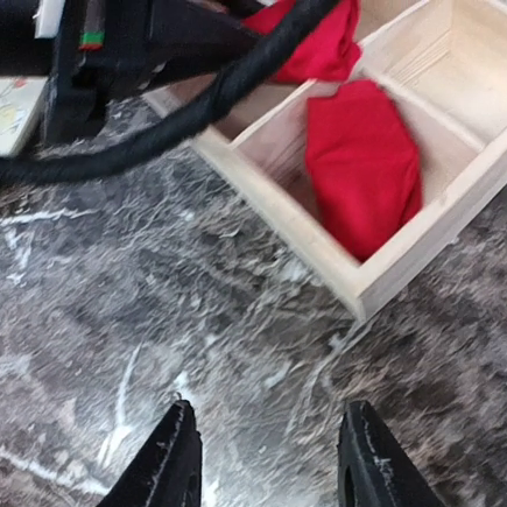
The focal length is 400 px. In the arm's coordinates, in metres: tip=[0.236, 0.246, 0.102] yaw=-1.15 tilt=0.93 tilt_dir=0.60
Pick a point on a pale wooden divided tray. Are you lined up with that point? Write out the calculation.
Pale wooden divided tray: pixel (483, 81)
Going straight down, the gripper lands at: (323, 412)
Error right in the image ≈ 0.104 m
Error up in the image ≈ 0.169 m
Image right, in the arm's axes = (cos(yaw), sin(yaw)) = (cos(-1.15), sin(-1.15)) = (0.408, -0.913)
Image up, in the arm's axes = (-sin(yaw), cos(yaw)) = (0.913, 0.408)
Move = error right * image right + error up * image up = 0.104 * (0.408, -0.913) + 0.169 * (0.913, 0.408) = (0.197, -0.026) m
Target = tip + move = (0.236, 0.246) + (0.197, -0.026) = (0.433, 0.220) m
Distance to move = sqrt(0.197^2 + (-0.026)^2) = 0.199 m
Lined up (within 0.02 m)? 0.199 >= 0.02, so no
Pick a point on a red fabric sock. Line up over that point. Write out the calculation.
Red fabric sock: pixel (361, 150)
Going straight down, the gripper lands at: (323, 412)
Error right in the image ≈ 0.025 m
Error up in the image ≈ 0.103 m
Image right, in the arm's axes = (cos(yaw), sin(yaw)) = (cos(-1.15), sin(-1.15)) = (0.408, -0.913)
Image up, in the arm's axes = (-sin(yaw), cos(yaw)) = (0.913, 0.408)
Move = error right * image right + error up * image up = 0.025 * (0.408, -0.913) + 0.103 * (0.913, 0.408) = (0.104, 0.019) m
Target = tip + move = (0.236, 0.246) + (0.104, 0.019) = (0.340, 0.265) m
Distance to move = sqrt(0.104^2 + 0.019^2) = 0.106 m
Lined up before moving (within 0.02 m)? 0.106 >= 0.02, so no
